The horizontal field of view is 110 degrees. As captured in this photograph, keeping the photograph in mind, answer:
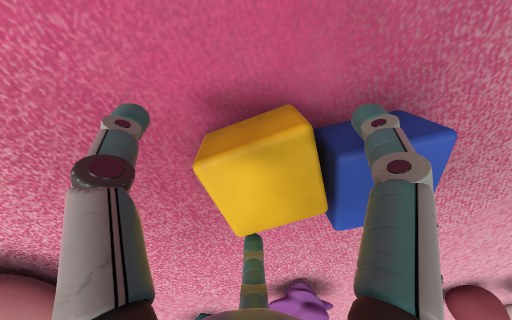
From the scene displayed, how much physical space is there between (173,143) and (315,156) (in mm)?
135

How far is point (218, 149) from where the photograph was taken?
5.23 inches

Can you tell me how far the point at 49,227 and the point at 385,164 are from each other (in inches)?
13.94

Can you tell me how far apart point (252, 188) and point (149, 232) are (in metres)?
0.190

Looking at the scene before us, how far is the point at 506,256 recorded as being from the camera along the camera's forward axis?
350 millimetres

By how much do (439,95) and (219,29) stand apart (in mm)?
210

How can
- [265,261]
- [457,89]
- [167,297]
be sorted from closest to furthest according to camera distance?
1. [457,89]
2. [265,261]
3. [167,297]

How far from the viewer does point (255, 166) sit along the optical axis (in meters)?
0.129

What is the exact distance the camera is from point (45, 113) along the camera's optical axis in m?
0.157

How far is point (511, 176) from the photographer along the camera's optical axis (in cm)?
23.8

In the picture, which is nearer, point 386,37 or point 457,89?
point 386,37

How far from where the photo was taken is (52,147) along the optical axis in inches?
6.82

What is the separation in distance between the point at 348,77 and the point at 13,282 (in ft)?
1.578

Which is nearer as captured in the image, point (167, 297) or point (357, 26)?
point (357, 26)

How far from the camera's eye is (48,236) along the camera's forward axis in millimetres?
234

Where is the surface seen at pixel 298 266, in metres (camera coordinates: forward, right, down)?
(0.315, 0.074, 0.185)

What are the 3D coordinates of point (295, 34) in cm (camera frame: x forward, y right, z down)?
(14.1, 3.1, -9.7)

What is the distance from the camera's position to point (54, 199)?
20.5cm

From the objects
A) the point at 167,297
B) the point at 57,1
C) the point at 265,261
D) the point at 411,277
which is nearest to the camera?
the point at 411,277

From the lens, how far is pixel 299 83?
160mm

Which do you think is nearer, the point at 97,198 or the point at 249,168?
the point at 97,198

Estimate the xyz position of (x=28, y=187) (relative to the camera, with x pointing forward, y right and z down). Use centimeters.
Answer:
(19.4, -24.3, 2.9)

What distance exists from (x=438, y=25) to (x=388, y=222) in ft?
0.616
